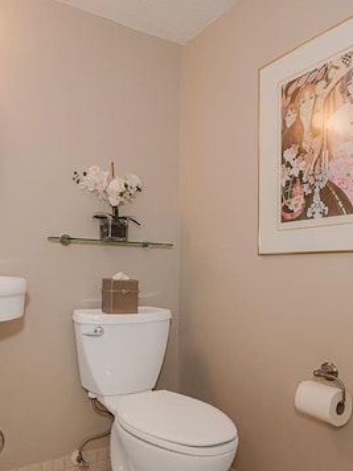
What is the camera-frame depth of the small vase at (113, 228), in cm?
183.9
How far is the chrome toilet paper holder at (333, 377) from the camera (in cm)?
135.8
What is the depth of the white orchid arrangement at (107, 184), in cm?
180.4
